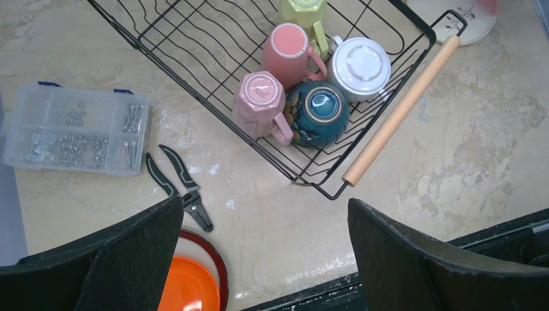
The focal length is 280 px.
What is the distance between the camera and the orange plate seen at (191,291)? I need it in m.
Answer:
0.459 m
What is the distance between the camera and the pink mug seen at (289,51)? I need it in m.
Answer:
0.417 m
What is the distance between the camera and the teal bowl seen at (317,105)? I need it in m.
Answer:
0.446 m
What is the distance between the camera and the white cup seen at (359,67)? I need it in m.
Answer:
0.477 m
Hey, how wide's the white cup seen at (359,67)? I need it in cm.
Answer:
11.1 cm
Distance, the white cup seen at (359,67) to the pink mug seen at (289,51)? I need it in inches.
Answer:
5.4 in
